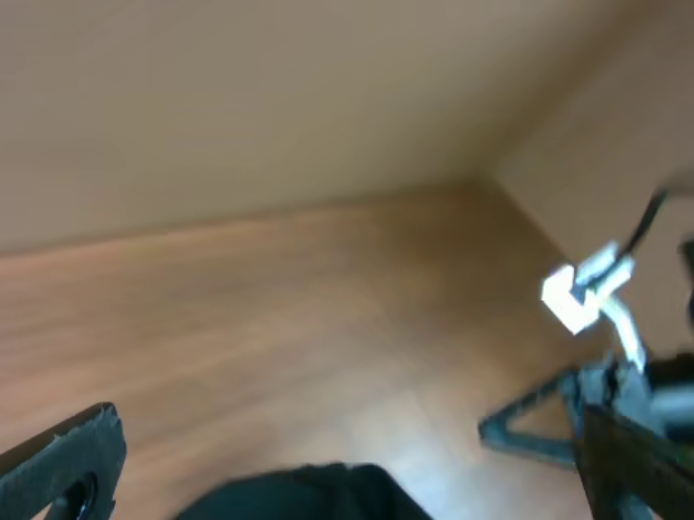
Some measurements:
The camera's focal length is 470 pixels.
The gripper is lined up with the dark fabric at pixel [334, 491] once it moves 16 mm left and 281 mm down.
The remaining forward travel before the fingers are even with the dark fabric at pixel [334, 491] is 201 mm.
